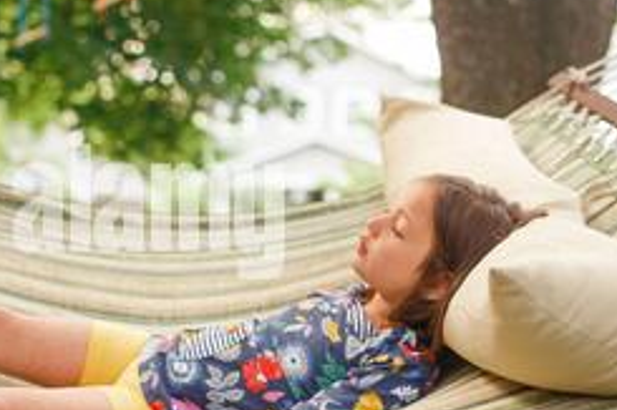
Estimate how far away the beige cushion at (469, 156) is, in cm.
218.2
